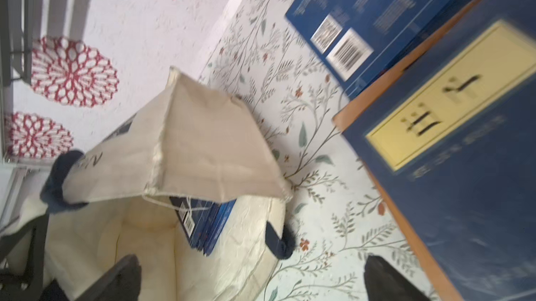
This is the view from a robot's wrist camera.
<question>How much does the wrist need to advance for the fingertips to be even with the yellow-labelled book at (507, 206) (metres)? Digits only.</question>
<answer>0.028</answer>
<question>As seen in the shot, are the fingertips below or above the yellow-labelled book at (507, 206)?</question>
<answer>below</answer>
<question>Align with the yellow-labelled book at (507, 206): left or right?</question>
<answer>right</answer>
